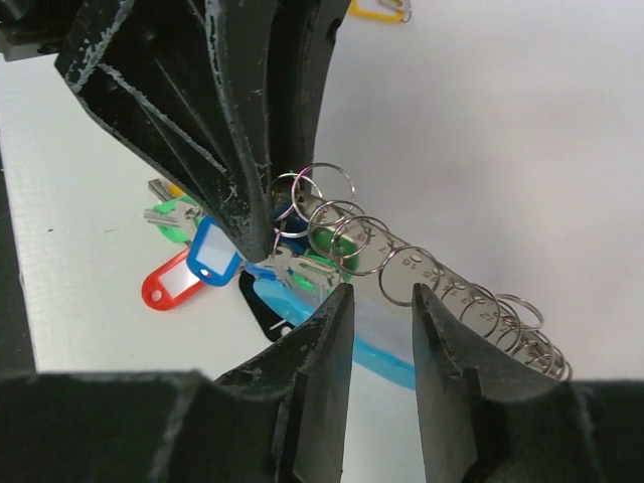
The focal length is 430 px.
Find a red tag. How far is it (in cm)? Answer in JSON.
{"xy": [171, 284], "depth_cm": 23.1}
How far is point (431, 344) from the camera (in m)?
0.092
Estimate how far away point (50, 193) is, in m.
0.220
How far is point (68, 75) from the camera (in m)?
0.125
